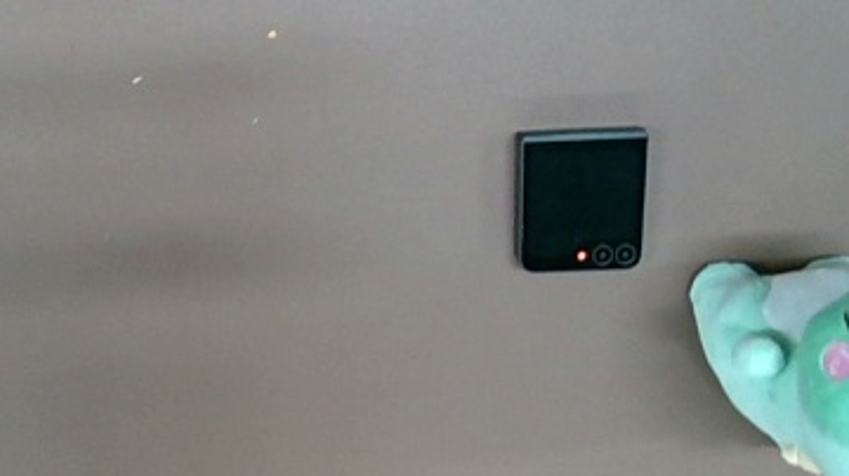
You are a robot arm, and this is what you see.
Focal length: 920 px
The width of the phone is 7.4 cm.
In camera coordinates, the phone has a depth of 52.7 cm.
